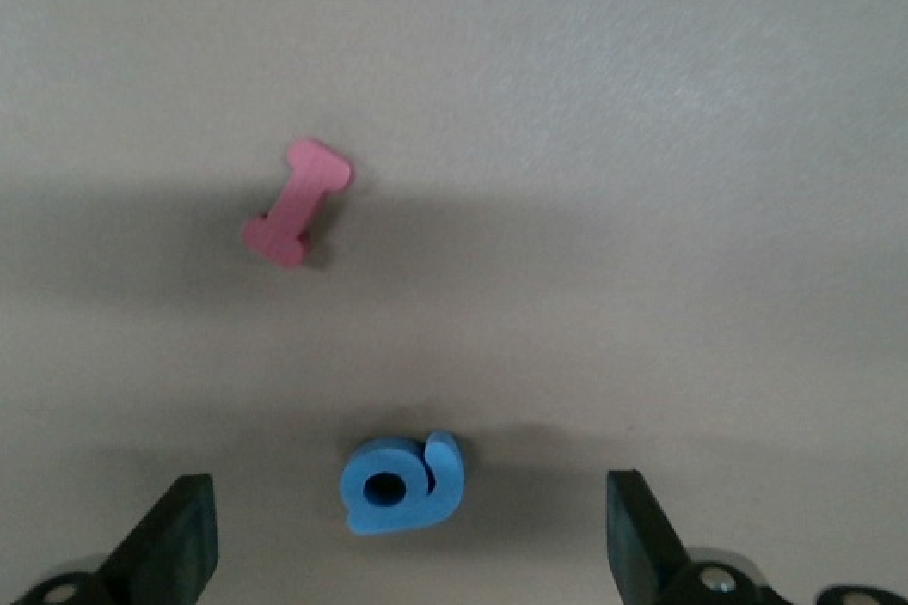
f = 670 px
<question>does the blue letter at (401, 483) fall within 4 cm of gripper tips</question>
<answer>Yep</answer>
